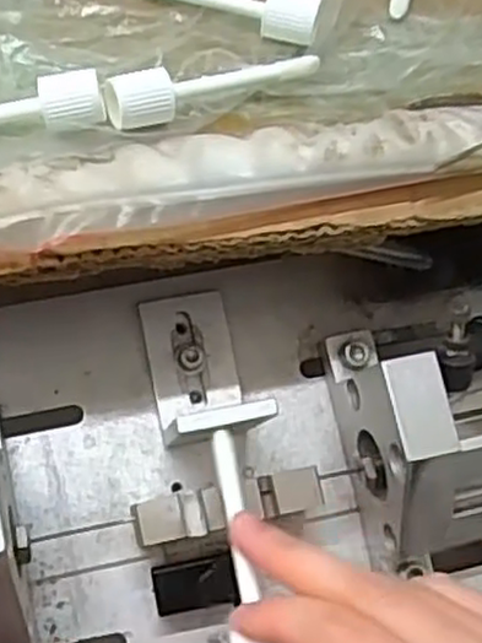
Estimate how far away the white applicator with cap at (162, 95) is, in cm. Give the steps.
Opposite edges: (104, 104), (320, 62)
Physical size ≈ 7.8 cm
Size in pixels = √((320 - 104)² + (104 - 62)²) = 220 px
Focal length ≈ 850 px
Depth = focal length × physical size / size in pixels = 850 × 7.8 / 220 = 30.1 cm
